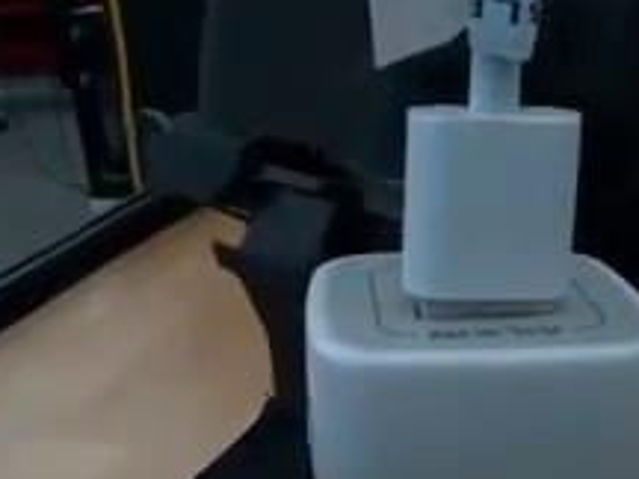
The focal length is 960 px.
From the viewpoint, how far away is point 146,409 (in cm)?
36.9

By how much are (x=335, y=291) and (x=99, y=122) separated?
109.10 inches

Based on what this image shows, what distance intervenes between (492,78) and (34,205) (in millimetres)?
3539

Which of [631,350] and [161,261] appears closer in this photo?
[631,350]

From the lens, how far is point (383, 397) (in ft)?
0.259

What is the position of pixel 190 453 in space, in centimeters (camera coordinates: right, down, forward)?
(-4.5, 7.5, 33.6)

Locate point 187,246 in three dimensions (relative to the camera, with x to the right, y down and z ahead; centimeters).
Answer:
(-7.2, 0.4, 53.7)

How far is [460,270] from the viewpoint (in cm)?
8.5

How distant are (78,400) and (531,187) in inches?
12.91

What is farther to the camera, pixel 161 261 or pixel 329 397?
pixel 161 261

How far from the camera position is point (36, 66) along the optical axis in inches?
146.02

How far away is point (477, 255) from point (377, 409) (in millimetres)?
17

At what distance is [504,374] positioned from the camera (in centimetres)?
7.9

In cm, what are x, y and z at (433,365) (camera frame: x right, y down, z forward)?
(0.9, 1.0, 7.9)

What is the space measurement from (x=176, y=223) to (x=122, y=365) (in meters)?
0.181

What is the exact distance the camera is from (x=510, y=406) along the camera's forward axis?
7.9 cm

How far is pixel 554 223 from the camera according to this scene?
8.4 cm

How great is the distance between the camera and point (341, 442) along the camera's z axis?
3.16 inches

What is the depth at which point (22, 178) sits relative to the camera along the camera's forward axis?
12.470ft
